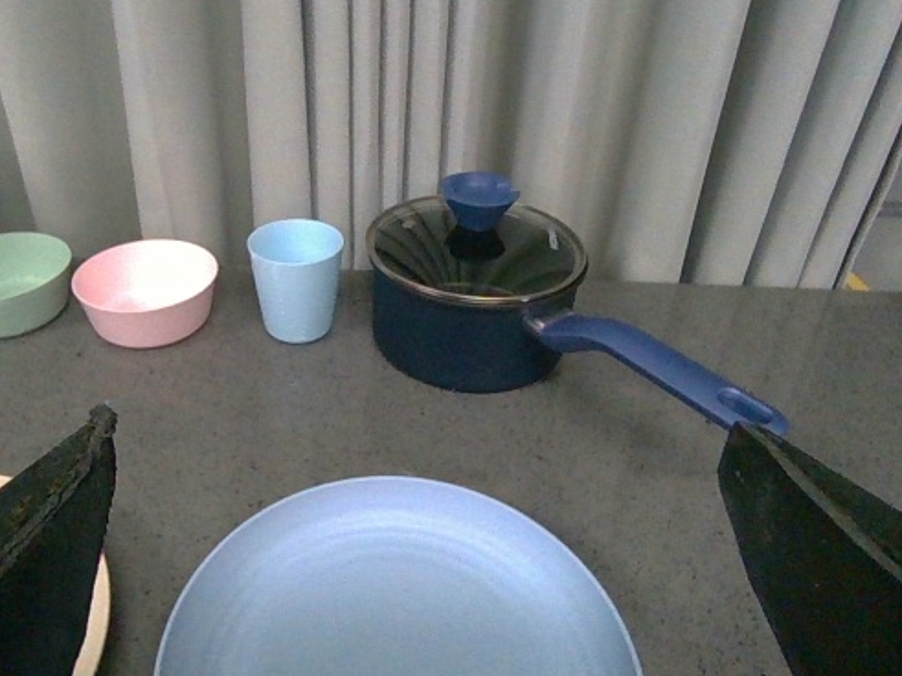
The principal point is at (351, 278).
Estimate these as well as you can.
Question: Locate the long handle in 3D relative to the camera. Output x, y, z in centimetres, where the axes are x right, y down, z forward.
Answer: (14.0, 3.5, 47.2)

